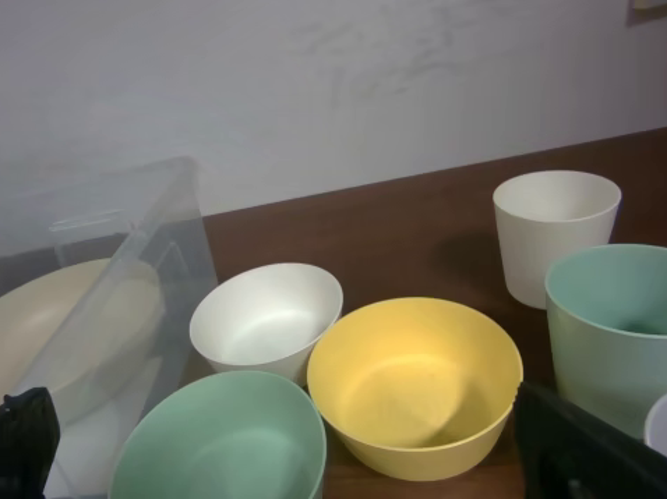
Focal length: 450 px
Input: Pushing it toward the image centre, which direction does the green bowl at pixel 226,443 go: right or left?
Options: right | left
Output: right
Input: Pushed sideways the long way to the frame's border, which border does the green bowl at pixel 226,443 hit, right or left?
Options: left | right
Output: right
